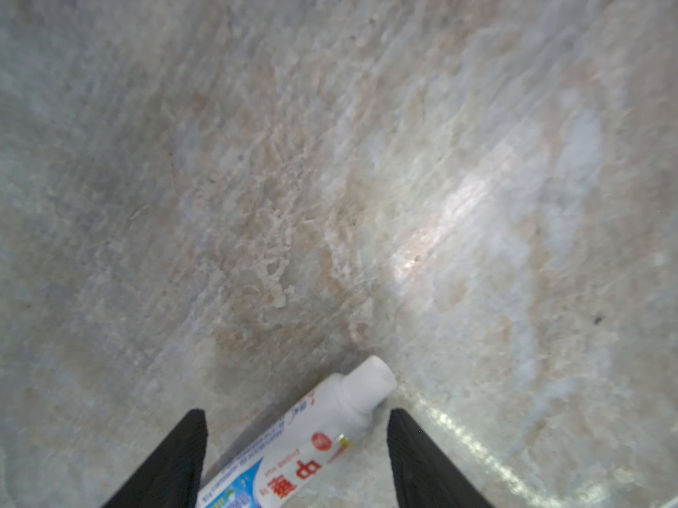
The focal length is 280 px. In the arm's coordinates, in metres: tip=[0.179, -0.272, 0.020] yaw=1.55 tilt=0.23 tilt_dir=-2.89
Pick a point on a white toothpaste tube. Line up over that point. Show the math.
White toothpaste tube: pixel (308, 440)
Where the gripper would land: (299, 419)
Error right in the picture ≈ 0.003 m
Error up in the picture ≈ -0.001 m
Picture right, in the arm's axes = (cos(yaw), sin(yaw)) = (cos(1.55), sin(1.55)) = (0.021, 1.000)
Picture up, in the arm's axes = (-sin(yaw), cos(yaw)) = (-1.000, 0.021)
Move = error right × picture right + error up × picture up = 0.003 × (0.021, 1.000) + (-0.001) × (-1.000, 0.021) = (0.001, 0.003) m
Target = tip + move = (0.179, -0.272) + (0.001, 0.003) = (0.180, -0.269) m
Length of the move = √(0.001² + 0.003²) = 0.003 m
Lined up before moving (within 0.02 m)? 0.003 < 0.02, so yes
